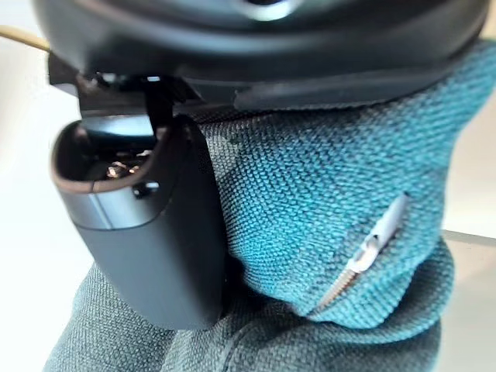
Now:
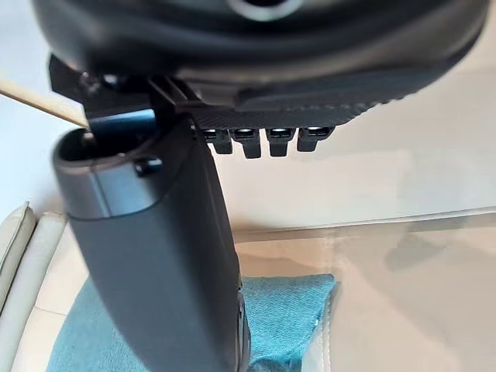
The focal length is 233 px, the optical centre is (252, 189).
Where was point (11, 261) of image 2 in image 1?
hidden
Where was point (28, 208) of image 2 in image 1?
hidden
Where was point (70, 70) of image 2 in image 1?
on the gripper
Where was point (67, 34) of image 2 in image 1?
on the gripper
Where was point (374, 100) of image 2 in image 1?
on the gripper
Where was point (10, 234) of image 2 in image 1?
hidden
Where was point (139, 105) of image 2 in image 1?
on the gripper
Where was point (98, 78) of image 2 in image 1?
on the gripper
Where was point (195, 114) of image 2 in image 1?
on the gripper
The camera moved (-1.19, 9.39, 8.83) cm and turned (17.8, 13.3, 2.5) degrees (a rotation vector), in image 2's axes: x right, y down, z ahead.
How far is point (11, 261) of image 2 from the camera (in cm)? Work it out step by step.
Match in image 1: hidden, so can't triangulate
Depth ≈ 46.5 cm
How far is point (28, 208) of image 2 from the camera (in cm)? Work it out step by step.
Match in image 1: hidden, so can't triangulate
Depth ≈ 50.7 cm
